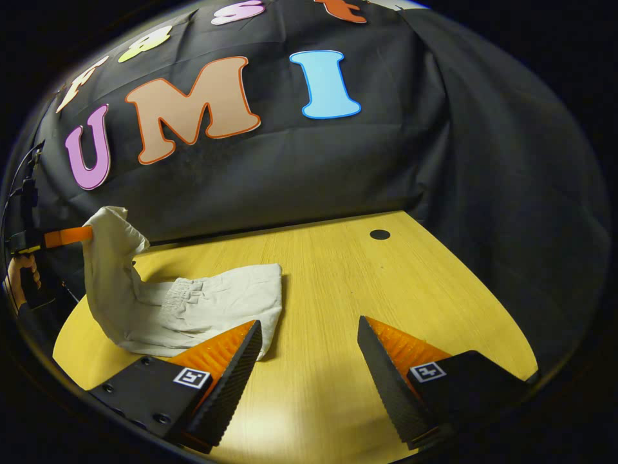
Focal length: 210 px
Range to the pale trousers at <195, 309>? Measure in cm. Digits only. -> 32.7
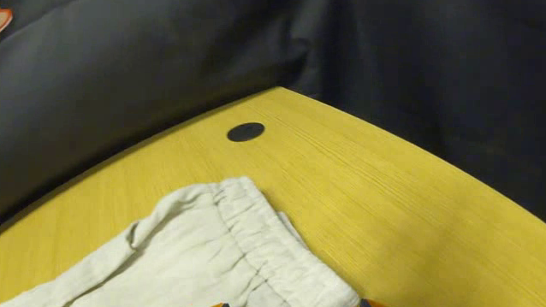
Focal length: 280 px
Range to pixel <341, 305>? Measure in cm. Digits only. -> 13.0
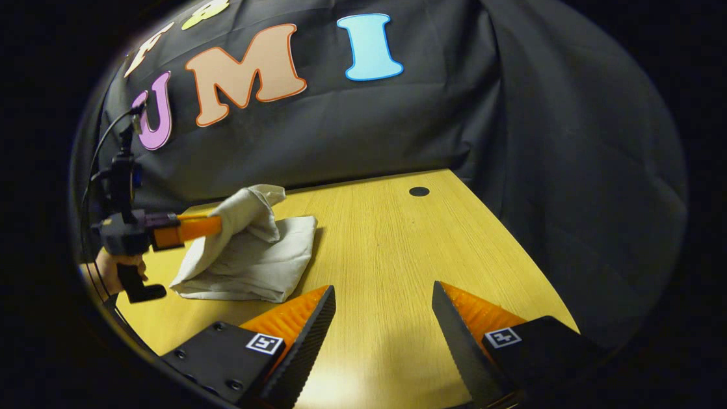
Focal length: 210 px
Range to the yellow wooden table at <385, 248>? Measure in cm. Digits only. -> 39.0
